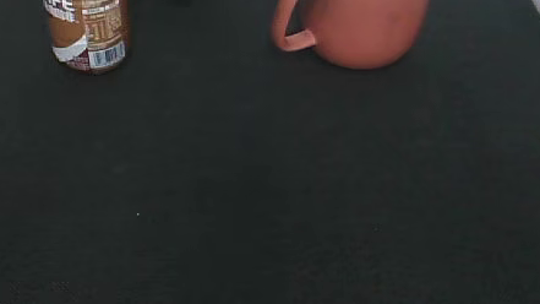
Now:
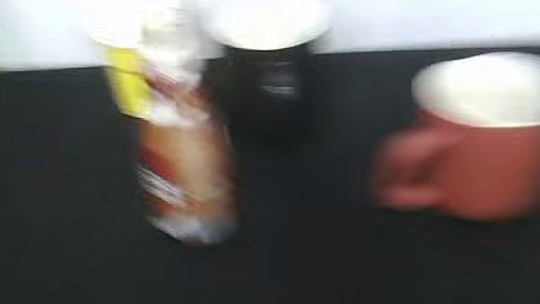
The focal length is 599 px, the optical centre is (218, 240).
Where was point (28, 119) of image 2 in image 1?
out of view
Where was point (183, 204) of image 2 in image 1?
[73, 14]
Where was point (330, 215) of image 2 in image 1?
[209, 47]
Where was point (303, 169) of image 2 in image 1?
[189, 11]
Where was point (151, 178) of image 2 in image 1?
out of view
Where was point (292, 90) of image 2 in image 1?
out of view
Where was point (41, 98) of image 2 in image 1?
out of view
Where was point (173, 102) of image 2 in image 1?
out of view
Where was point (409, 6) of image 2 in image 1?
out of view
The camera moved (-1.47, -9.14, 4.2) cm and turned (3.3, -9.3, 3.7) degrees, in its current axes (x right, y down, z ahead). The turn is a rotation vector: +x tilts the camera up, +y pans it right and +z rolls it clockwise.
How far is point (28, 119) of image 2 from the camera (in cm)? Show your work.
Same point in image 1: out of view, so can't triangulate
Depth by eye ≈ 48.2 cm
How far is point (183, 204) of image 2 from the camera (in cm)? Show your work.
Same point in image 1: (73, 14)
Lens distortion: small
Corrected for the turn = (73, 14) rotated by (-3.3, 9.3, -3.7) degrees = (162, 64)
Disparity in y = 64 - 204 = -140 px
Pixels from centre = 64 - 240 = -176 px
Depth = (focal length · move down - pixels from centre · move ahead) / disparity = (599 · (-9.14) - (-176) · 4.2) / (-140) = (-5474.86 - (-739.2)) / (-140) = -4735.66 / (-140) = 33.8 cm
